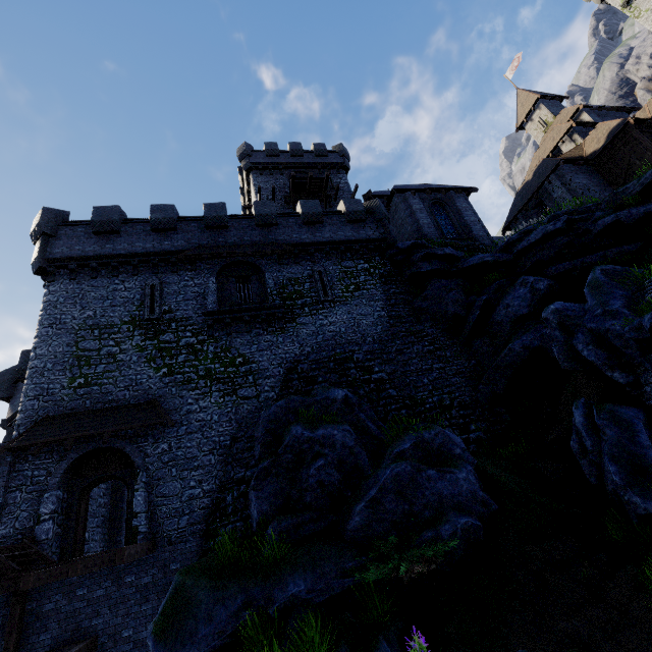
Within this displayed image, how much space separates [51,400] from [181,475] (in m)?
6.68

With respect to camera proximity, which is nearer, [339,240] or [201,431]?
[201,431]

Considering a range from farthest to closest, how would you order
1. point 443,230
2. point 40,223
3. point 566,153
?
point 566,153, point 443,230, point 40,223

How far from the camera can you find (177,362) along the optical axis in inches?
625

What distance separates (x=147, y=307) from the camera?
16.9 m

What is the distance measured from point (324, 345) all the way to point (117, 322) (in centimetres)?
1054

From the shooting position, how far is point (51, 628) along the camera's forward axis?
422 inches

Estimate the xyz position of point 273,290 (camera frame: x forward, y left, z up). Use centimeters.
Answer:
(1853, 298, 200)

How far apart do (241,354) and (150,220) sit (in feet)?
32.3

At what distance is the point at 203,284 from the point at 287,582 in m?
14.6

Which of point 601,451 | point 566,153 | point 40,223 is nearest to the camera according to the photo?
point 601,451

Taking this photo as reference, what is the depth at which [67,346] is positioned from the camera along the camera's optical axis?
50.7 ft

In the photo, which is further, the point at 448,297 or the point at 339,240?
the point at 339,240

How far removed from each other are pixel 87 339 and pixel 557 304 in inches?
821

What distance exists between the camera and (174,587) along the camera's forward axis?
886cm

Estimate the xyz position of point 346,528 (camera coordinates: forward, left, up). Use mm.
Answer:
(9375, -601, -5815)

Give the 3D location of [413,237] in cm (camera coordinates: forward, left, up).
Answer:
(2309, -617, 624)

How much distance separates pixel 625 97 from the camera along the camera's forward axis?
78625 millimetres

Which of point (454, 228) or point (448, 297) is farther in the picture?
point (454, 228)

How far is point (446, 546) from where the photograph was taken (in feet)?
26.5

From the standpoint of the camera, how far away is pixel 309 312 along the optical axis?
1841 cm

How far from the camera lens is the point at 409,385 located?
1641 cm

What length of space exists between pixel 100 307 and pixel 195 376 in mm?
6347
